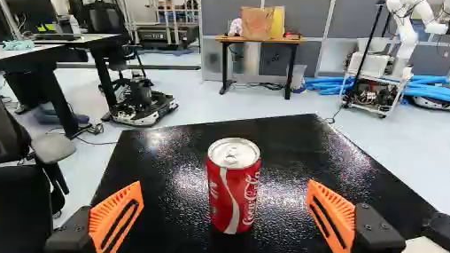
In three-dimensional space, how far apart are the desk and the red drink can in millimeters? No need to be exact. Don't use digits. One thousand eight hundred ninety-eight millimetres.
Tell me how long the red drink can is, end to end. Give it in millimeters. No need to be exact. Don't use digits. One hundred eleven millimetres.
would the red drink can be more than 80 millimetres across
Answer yes or no. No.
How far does the camera sit from the red drink can in millimeters? No need to be exact. Don't use digits. Two hundred eleven millimetres.
